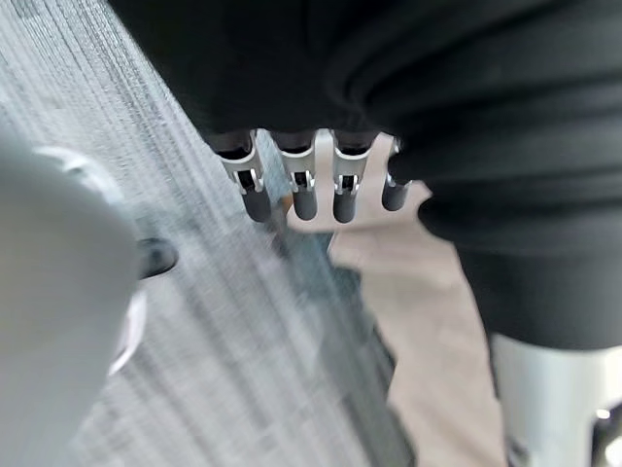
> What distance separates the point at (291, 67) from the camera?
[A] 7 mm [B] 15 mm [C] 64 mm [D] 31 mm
C
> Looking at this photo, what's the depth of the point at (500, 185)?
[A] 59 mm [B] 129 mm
A
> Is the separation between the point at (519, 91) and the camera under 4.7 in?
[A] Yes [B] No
A
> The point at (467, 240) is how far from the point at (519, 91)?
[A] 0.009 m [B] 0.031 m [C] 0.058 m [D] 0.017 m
B
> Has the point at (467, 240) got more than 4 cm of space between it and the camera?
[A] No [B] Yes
B
